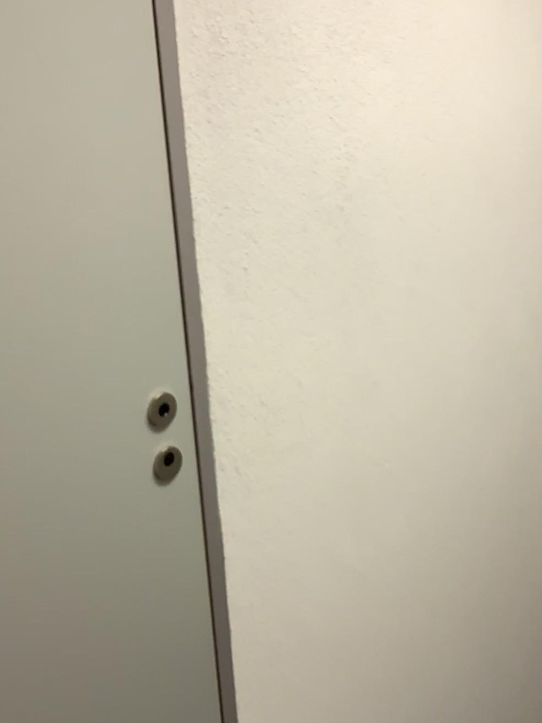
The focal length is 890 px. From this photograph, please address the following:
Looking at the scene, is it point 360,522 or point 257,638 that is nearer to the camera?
point 257,638

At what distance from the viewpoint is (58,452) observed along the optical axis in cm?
116

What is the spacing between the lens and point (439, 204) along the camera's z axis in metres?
1.75

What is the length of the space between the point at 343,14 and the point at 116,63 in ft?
1.57

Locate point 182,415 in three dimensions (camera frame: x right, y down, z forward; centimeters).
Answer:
(-13, 8, 132)

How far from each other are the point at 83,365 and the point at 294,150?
0.50 metres

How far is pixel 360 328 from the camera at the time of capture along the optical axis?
162 centimetres

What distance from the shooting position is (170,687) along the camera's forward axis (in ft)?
4.56

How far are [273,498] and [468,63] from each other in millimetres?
936

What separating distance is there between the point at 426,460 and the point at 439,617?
0.41m

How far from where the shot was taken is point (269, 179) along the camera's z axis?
54.3 inches

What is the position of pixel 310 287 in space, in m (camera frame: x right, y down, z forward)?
(0.07, -0.13, 1.50)

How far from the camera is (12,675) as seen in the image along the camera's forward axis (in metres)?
1.15

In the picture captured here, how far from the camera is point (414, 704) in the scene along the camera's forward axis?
2.00 meters

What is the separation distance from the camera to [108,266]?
118cm

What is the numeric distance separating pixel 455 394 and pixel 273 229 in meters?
0.71

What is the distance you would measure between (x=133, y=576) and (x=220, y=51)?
762 millimetres

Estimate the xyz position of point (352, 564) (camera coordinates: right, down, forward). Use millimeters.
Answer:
(158, 394, 1721)

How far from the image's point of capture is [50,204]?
1.09 meters
